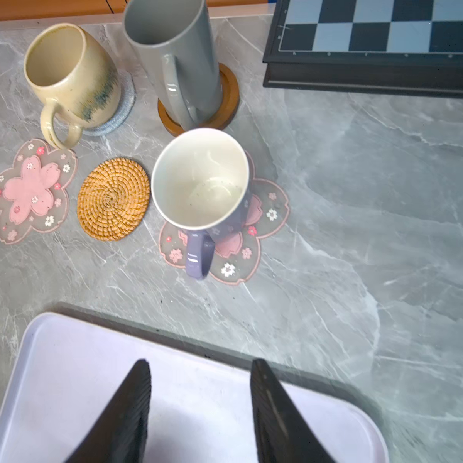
left or right: which way does the tall grey mug @ (x=166, y=26) go to reach the pink flower coaster @ (x=27, y=193)?
Left
Horizontally in the photo, is the path from the beige mug @ (x=68, y=79) to the tall grey mug @ (x=166, y=26) to the right or to the left?
Right
The pink flower coaster @ (x=27, y=193) stays where it is. Does the tall grey mug @ (x=166, y=26) need to move up or down in the image to get there?
Down
The grey spiral coaster @ (x=107, y=127) is fixed in place; which horizontal direction should the pink flower coaster @ (x=27, y=193) be shifted to reach it?
Right
Moving the grey spiral coaster @ (x=107, y=127) toward the tall grey mug @ (x=166, y=26): up or down, as seen in the picture?
Up
